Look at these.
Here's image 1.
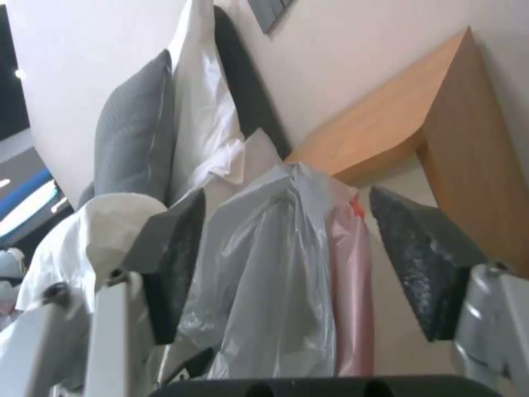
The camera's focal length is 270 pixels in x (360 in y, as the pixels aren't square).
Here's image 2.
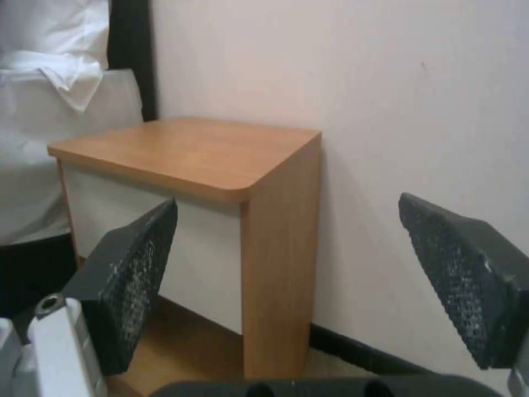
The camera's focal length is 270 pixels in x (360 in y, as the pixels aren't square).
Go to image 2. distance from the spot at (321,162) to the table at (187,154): 31.4 cm
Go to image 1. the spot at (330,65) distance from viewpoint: 65.7 cm
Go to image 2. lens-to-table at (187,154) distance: 42.3 cm
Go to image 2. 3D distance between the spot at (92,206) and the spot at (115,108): 26.1 cm
